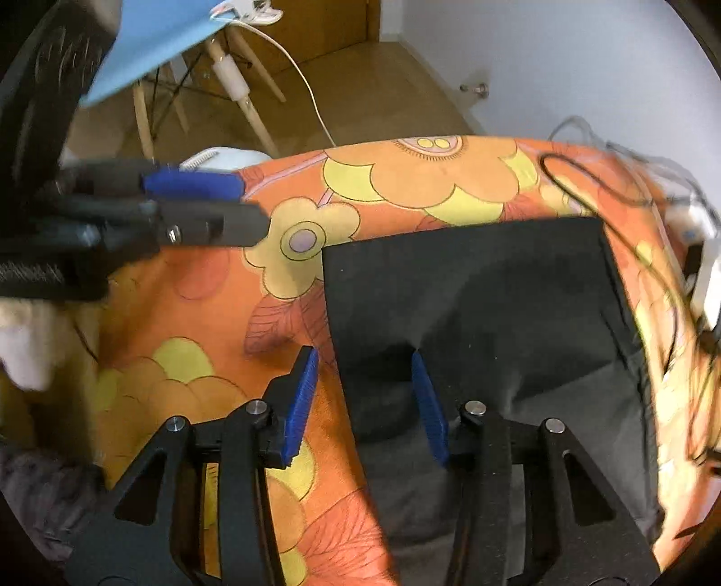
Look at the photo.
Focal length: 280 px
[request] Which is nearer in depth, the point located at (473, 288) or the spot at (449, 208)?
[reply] point located at (473, 288)
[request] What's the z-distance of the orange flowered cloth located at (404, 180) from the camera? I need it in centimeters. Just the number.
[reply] 17.4
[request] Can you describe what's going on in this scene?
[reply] A robot gripper with black jaws and blue pads is held over a piece of black fabric lying on a brightly flowered cloth. Another dark mechanical arm with a blue pad reaches in from the left, and cables lie along the right side. In the background there are chair legs on a wooden-looking floor beside a pale wall.
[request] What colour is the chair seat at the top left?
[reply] Light blue
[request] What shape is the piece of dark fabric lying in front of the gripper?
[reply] It is roughly rectangular, with fairly straight edges.
